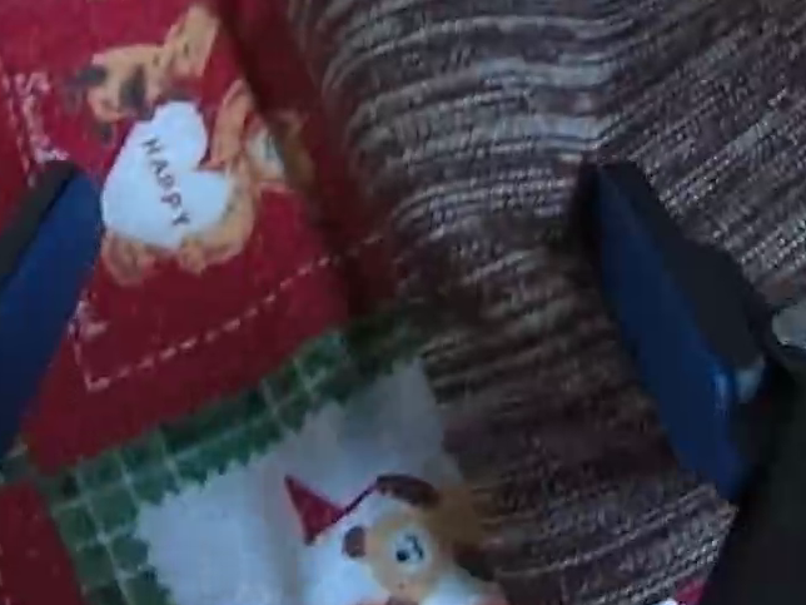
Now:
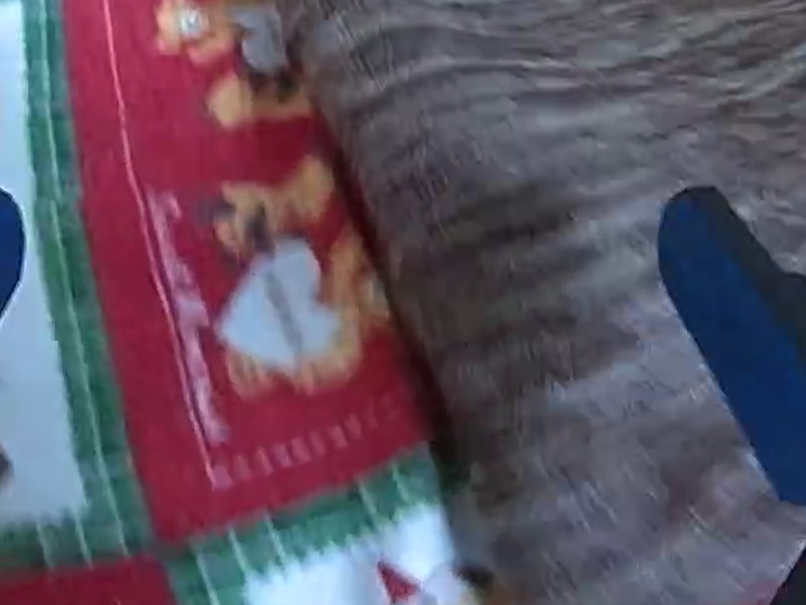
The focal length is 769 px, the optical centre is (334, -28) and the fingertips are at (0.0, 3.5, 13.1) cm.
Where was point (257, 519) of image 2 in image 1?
[145, 434]
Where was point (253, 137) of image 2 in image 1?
out of view
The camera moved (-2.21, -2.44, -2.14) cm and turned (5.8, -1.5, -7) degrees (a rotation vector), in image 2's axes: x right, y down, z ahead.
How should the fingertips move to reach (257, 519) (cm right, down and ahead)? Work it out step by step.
Same point in image 1: (145, 434)
Lens distortion: too large to triangulate
Depth by eye ≈ 11.7 cm
Right of the camera ≈ -1.4 cm
Down from the camera ≈ 10.2 cm
Offset = (right, down, depth) - fingertips = (-1.4, 10.2, 11.7) - (0.0, 3.5, 13.1) = (-1.4, 6.7, -1.4) cm
Is that point where the fingertips would close? no
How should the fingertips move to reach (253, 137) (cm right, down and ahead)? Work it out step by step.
Same point in image 1: out of view, so can't triangulate
Depth by eye ≈ 18.6 cm
Right of the camera = (x - centre x) · depth / focal length = (253 - 334) · 18.6 / 769 = -2.0 cm
Down from the camera = (y - centre y) · depth / focal length = (137 - (-28)) · 18.6 / 769 = 4.0 cm
Offset = (right, down, depth) - fingertips = (-2.0, 4.0, 18.6) - (0.0, 3.5, 13.1) = (-2.0, 0.5, 5.5) cm
Is that point where the fingertips would close? no
